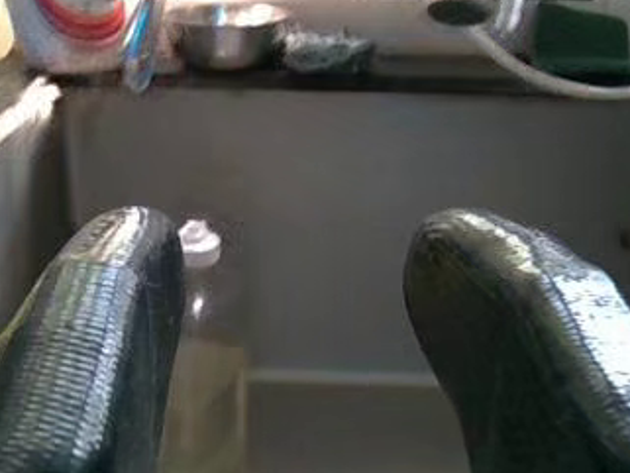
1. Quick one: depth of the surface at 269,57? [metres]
Roughly 0.508 m
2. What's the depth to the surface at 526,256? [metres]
Roughly 0.079 m
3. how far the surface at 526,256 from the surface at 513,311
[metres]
Roughly 0.007 m
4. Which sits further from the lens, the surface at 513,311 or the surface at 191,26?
The surface at 191,26
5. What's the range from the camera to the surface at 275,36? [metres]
Roughly 0.501 m
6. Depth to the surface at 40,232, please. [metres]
Roughly 0.458 m
